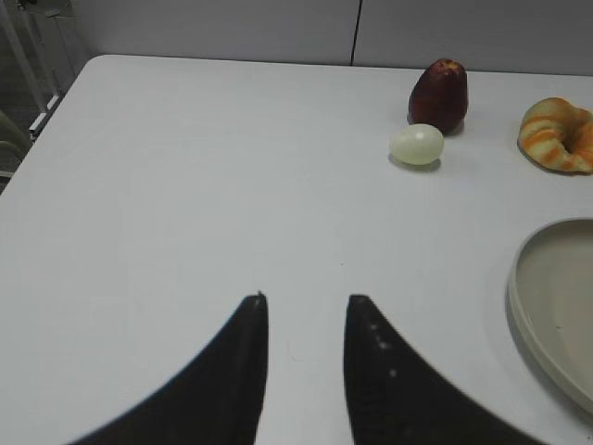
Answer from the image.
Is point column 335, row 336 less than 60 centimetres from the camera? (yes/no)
Yes

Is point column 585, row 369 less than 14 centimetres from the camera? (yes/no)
No

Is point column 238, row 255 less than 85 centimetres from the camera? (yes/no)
Yes

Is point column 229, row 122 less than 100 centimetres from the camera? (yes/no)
Yes

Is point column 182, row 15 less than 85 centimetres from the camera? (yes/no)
Yes

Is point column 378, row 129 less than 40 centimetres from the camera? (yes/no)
No

